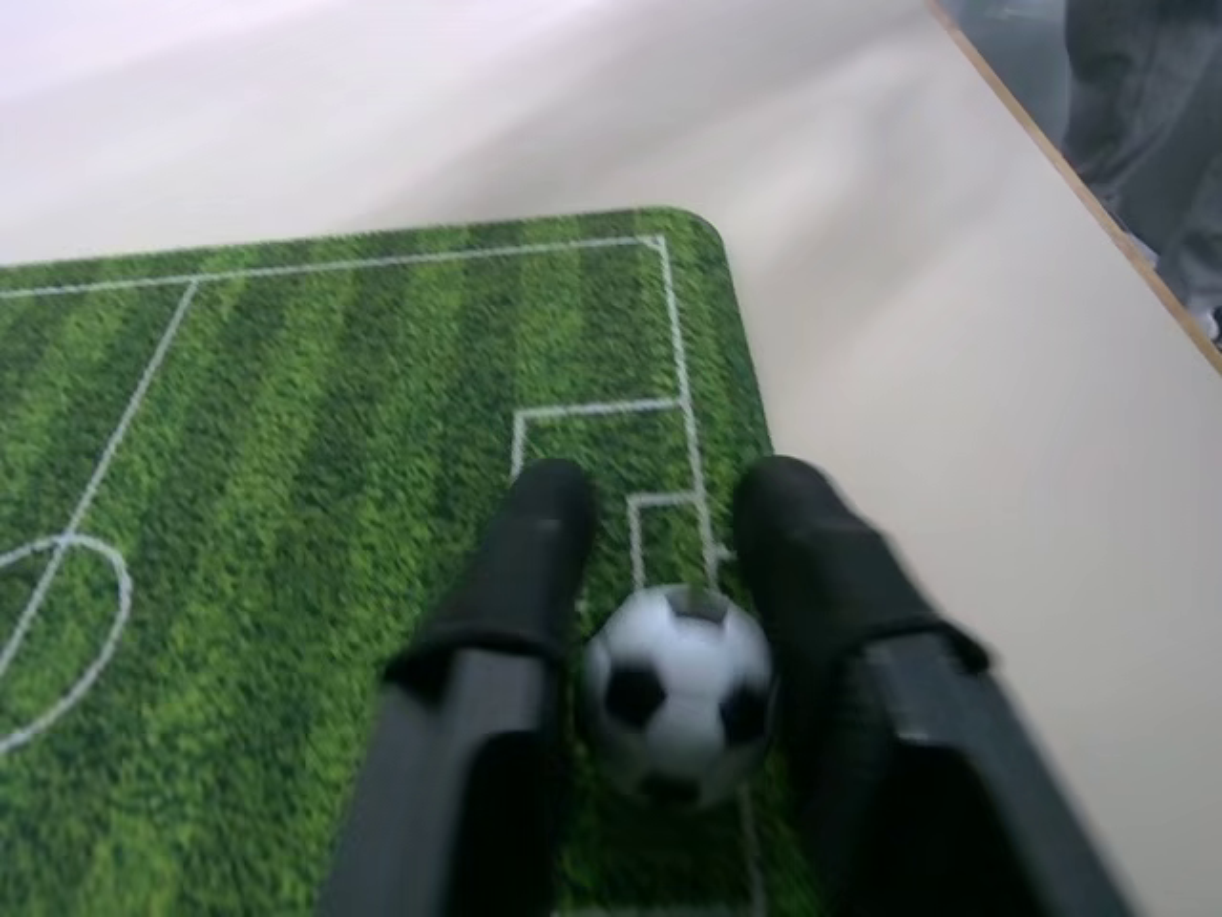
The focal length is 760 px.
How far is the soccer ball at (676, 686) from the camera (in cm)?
7.9
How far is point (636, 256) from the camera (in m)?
0.17
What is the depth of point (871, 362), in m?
0.14
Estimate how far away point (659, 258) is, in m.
0.17
